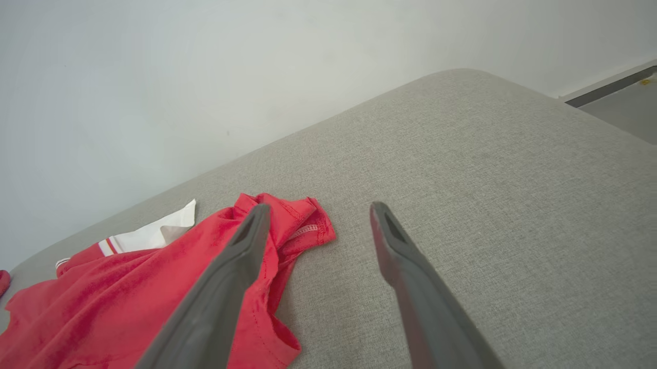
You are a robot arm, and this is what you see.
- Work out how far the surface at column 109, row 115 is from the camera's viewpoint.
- approx. 0.507 metres
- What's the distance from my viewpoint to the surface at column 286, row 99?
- approx. 0.549 metres
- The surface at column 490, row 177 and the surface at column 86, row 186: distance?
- approx. 0.827 metres
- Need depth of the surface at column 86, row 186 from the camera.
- approx. 0.592 metres
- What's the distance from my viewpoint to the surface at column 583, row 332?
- approx. 0.142 metres
